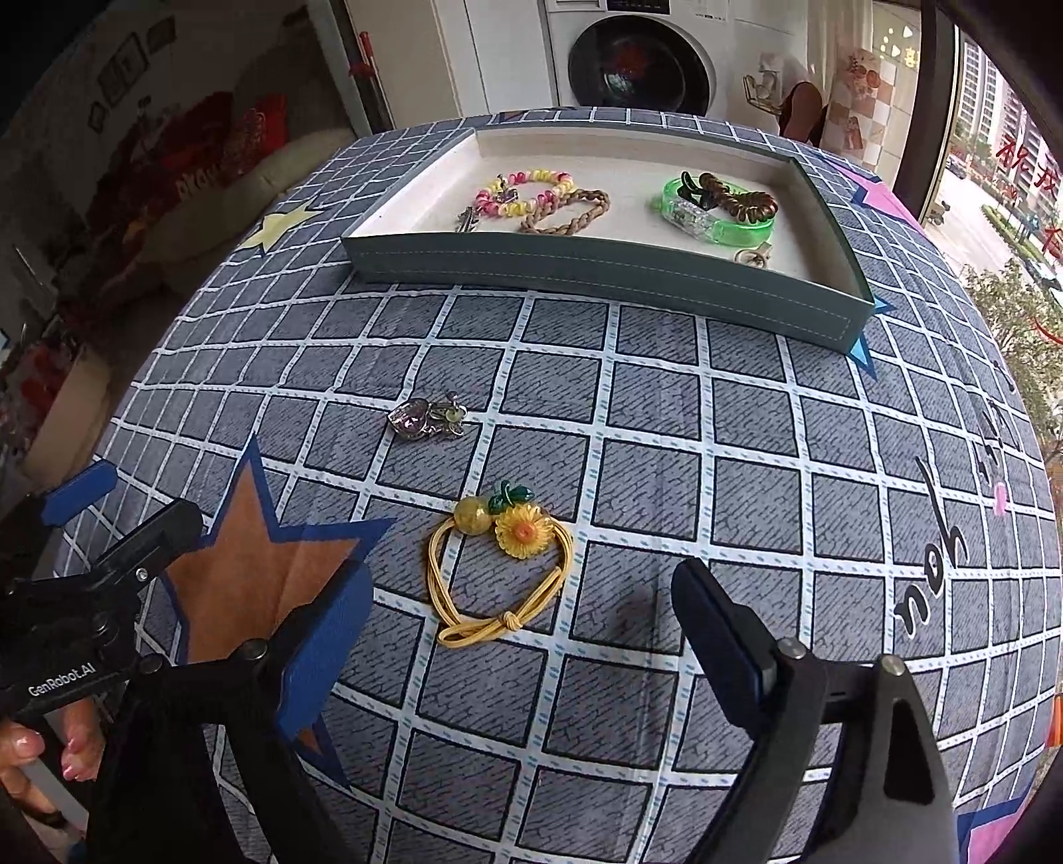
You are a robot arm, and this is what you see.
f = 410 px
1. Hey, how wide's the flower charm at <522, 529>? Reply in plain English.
To grasp the flower charm at <522, 529>, the gripper must open about 0.7 in.
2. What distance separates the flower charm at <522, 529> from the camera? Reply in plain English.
Measured from the camera, the flower charm at <522, 529> is 5.1 in away.
